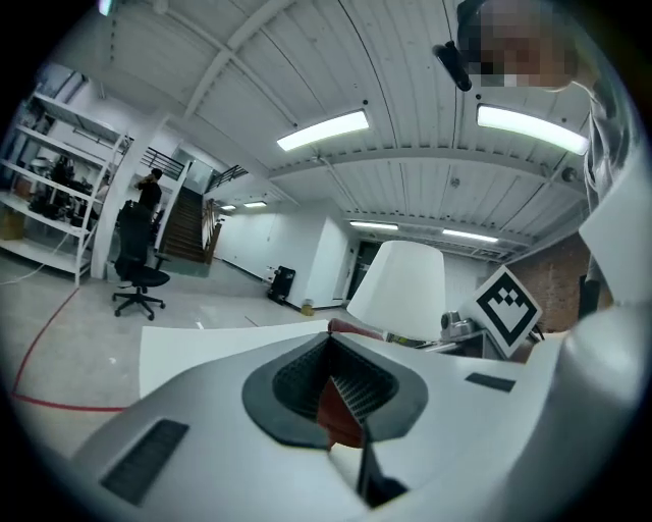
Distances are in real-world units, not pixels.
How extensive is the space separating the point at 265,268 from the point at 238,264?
53.37 inches

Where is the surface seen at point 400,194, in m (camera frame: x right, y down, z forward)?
(1.410, -1.238, 2.680)

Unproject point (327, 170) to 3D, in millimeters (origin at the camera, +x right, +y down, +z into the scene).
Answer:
(-2, -1623, 2624)

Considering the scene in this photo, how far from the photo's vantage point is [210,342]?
341 mm

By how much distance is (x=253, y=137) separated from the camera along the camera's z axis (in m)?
2.046

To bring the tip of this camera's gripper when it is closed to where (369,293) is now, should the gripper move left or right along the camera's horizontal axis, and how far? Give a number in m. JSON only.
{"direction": "right", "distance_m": 0.071}

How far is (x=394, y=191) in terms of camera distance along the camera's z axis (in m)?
2.653

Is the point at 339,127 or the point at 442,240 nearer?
the point at 339,127

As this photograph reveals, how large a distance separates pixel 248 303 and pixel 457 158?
13.312 feet

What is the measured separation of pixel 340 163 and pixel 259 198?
3.291 meters

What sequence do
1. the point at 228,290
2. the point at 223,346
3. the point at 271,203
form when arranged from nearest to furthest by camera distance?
the point at 223,346
the point at 228,290
the point at 271,203

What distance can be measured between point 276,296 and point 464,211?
446.1 cm

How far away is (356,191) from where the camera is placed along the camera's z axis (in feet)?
10.047

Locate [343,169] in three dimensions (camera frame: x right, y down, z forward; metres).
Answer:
(0.287, -1.575, 2.506)

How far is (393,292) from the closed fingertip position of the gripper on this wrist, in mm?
179

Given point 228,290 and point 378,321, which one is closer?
point 378,321

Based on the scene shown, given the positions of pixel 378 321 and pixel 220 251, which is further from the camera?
pixel 220 251

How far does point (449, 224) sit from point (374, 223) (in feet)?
5.619

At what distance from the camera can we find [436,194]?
7.497ft

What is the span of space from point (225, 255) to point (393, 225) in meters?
5.698

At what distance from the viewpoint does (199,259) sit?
3.590 metres

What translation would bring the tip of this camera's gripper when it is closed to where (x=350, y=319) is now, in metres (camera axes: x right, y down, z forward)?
(0.608, 1.568, 3.772)

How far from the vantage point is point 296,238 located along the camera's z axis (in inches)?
150.48

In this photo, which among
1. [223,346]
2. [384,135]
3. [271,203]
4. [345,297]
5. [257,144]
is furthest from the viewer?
[345,297]

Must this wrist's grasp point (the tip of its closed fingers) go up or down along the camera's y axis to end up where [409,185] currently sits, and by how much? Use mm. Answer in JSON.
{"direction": "up", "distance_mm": 1335}

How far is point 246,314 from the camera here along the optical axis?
7.580 feet

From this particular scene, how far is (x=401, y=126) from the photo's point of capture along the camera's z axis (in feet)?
4.540
